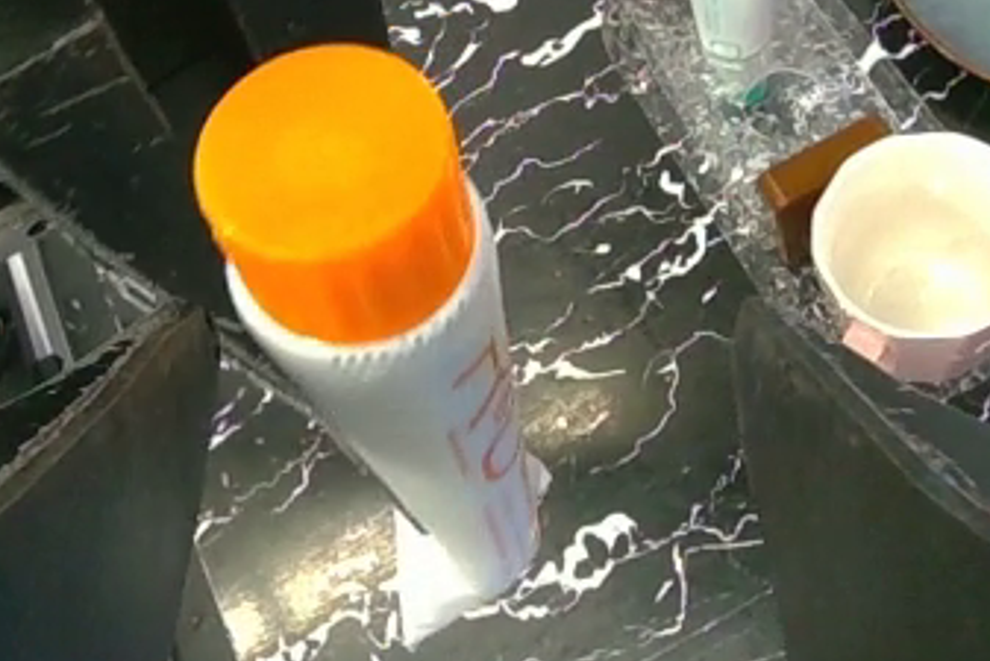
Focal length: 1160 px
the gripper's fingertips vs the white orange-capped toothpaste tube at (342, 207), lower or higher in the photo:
lower
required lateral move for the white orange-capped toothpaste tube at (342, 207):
left
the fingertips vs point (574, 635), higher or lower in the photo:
higher
